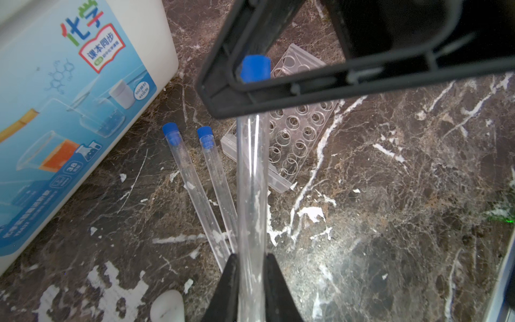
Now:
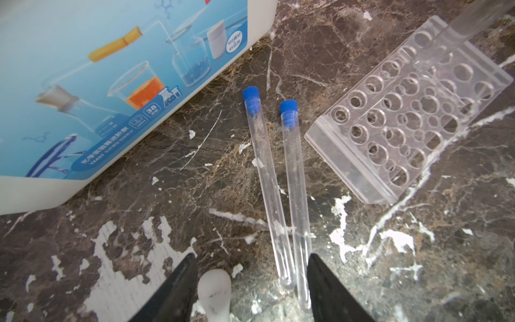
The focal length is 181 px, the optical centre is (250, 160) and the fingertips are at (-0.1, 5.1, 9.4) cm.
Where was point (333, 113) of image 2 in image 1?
[234, 131]
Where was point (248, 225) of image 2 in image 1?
[191, 242]
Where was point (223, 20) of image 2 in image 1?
[122, 79]
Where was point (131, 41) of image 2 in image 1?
[29, 121]
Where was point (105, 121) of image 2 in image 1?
[21, 191]
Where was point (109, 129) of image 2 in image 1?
[28, 197]
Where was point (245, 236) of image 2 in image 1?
[190, 252]
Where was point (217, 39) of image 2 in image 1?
[122, 94]
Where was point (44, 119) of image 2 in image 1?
out of view
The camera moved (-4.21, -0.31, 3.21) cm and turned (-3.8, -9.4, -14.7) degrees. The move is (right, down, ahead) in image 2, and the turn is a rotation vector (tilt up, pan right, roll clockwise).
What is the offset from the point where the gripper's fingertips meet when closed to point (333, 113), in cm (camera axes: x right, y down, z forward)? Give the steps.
Same point in image 1: (234, 131)
Lens distortion: small
Corrected for the turn = (234, 131) rotated by (3.8, 9.4, 14.7) degrees = (273, 119)
Disparity in x = 273 − 333 = -60 px
Pixels from centre = 273 − 250 = 23 px
Depth = (focal length × move right − pixels from centre × move ahead) / disparity = (181 × (-4.21) − 23 × 3.21) / (-60) = (-762.01 − 73.83) / (-60) = -835.84 / (-60) = 13.9 cm
Right of the camera ≈ 6.3 cm
Down from the camera ≈ -3.4 cm
Offset = (right, down, depth) − fingertips = (6.3, -3.4, 13.9) − (-0.1, 5.1, 9.4) = (6.4, -8.5, 4.5) cm
Between the fingers? no
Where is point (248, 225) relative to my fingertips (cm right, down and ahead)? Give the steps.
Same point in image 1: (191, 242)
Lens distortion: small
Corrected for the turn = (191, 242) rotated by (3.8, 9.4, 14.7) degrees = (207, 212)
Disparity in x = 207 − 248 = -41 px
Pixels from centre = 207 − 250 = -43 px
Depth = (focal length × move right − pixels from centre × move ahead) / disparity = (181 × (-4.21) − (-43) × 3.21) / (-41) = (-762.01 − (-138.03)) / (-41) = -623.98 / (-41) = 15.2 cm
Right of the camera ≈ -0.2 cm
Down from the camera ≈ 5.1 cm
Offset = (right, down, depth) − fingertips = (-0.2, 5.1, 15.2) − (-0.1, 5.1, 9.4) = (-0.1, 0.0, 5.8) cm
Between the fingers? no
